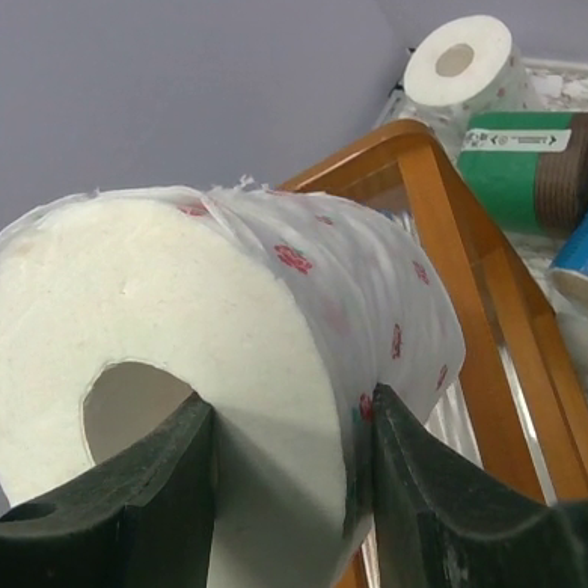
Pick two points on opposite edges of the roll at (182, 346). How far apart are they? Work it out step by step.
Actual span ≈ 9.8 cm
Opposite edges: (18, 220), (354, 479)
Span in the image = sqrt((354 - 18)^2 + (479 - 220)^2) = 424 px
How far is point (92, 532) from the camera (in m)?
0.061
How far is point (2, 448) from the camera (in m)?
0.155
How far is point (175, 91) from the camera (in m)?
0.613
